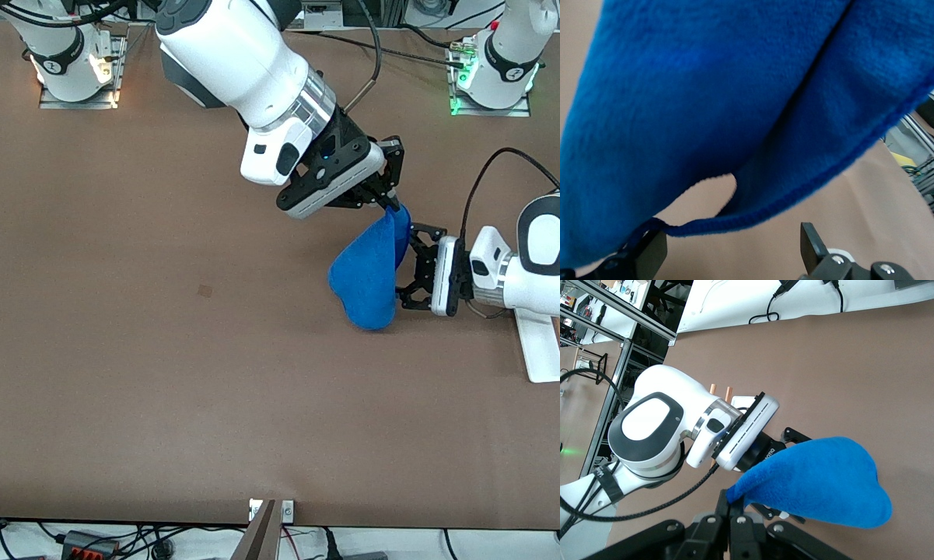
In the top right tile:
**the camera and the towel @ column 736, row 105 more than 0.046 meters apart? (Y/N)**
Y.

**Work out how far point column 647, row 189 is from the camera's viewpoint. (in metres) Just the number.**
0.100

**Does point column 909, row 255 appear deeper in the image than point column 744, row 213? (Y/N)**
Y.

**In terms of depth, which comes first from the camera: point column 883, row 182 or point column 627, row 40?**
point column 627, row 40

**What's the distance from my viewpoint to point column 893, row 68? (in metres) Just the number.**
0.072

